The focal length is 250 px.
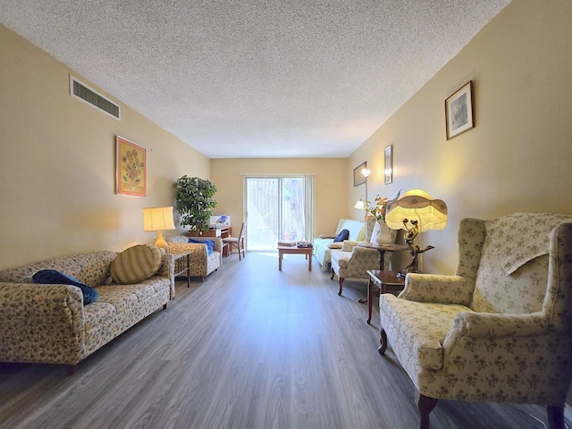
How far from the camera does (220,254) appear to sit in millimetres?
4941

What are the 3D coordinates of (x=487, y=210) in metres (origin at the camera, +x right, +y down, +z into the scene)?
(1.64, -0.03, 2.05)

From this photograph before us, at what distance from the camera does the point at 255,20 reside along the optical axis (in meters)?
1.93

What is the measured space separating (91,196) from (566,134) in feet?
13.5

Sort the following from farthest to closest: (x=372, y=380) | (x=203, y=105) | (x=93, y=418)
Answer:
(x=203, y=105), (x=372, y=380), (x=93, y=418)

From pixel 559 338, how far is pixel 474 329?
0.40 m

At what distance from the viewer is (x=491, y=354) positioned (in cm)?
121

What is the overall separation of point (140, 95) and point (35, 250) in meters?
2.11

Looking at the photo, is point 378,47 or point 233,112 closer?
point 378,47

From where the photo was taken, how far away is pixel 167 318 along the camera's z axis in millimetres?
2729

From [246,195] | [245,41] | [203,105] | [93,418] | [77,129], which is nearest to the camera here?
[93,418]

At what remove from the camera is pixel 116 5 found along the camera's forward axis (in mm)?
1785

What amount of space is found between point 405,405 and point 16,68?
12.6ft

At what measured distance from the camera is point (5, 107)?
1989 mm

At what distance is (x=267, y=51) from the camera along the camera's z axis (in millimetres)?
2302

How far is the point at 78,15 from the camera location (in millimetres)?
1865

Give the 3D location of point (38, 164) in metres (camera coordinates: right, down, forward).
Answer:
(-2.23, -0.45, 2.24)

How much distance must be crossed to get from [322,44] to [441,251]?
2335 mm

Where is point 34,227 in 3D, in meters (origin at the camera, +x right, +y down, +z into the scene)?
(-2.24, 0.11, 2.21)

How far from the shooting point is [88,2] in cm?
175

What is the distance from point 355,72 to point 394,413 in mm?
2902

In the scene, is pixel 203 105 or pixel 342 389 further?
pixel 203 105

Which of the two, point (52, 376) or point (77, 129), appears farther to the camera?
point (77, 129)
